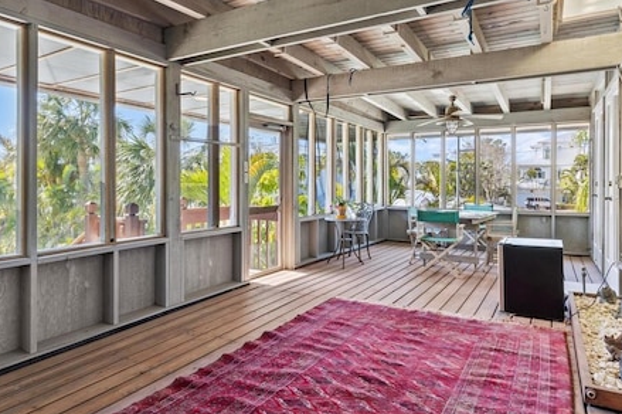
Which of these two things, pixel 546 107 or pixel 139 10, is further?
pixel 546 107

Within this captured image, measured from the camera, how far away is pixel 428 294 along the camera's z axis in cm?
488

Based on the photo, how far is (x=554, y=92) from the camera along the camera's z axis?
7.46 meters

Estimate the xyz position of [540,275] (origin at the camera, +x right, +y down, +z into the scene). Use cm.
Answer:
(204, 60, 401)

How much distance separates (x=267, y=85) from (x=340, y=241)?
2767 millimetres

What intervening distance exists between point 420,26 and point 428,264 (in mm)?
3340

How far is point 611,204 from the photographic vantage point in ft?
16.5

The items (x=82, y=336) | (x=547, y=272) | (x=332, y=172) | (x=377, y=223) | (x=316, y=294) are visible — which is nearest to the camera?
(x=82, y=336)

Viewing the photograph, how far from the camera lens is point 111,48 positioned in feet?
11.2

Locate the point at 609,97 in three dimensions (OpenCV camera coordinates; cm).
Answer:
(352, -131, 521)

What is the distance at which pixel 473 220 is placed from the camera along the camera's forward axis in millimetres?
6212

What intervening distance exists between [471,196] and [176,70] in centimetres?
653

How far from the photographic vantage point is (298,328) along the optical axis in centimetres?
364

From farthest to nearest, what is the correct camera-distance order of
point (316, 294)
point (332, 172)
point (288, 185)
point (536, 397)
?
1. point (332, 172)
2. point (288, 185)
3. point (316, 294)
4. point (536, 397)

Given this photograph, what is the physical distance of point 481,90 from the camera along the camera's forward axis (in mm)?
7119

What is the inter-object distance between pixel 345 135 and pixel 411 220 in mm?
1872

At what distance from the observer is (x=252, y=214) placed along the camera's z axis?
5.60 m

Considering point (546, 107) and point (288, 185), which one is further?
point (546, 107)

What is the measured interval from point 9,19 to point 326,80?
365 centimetres

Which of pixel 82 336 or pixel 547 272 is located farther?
pixel 547 272

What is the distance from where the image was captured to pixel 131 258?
3.83 meters

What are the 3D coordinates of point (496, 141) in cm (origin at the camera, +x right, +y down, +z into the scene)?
(355, -128, 842)

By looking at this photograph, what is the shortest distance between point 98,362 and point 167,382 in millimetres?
642
